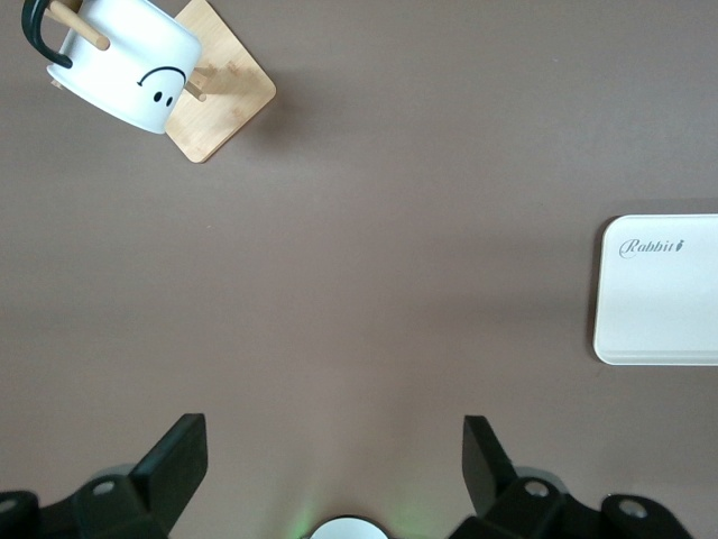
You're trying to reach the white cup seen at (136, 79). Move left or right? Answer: left
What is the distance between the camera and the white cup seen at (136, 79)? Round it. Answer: 34 centimetres
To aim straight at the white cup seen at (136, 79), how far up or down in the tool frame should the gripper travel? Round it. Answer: up 20 centimetres
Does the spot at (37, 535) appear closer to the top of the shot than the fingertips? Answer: no
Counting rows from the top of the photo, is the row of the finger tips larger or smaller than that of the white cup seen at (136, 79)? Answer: larger
